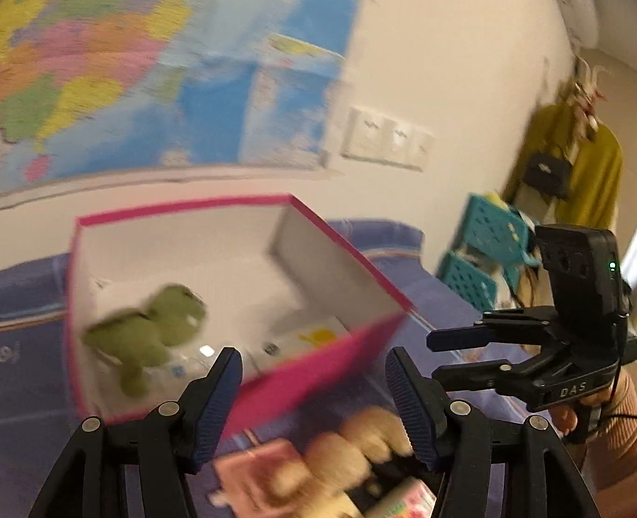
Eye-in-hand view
What distance is the pink box @ <313, 384> from the camera at?
I'd estimate 235 millimeters.
At which pixel can you see the coloured map, and how far away, in mm?
<127, 68>, 208 millimeters
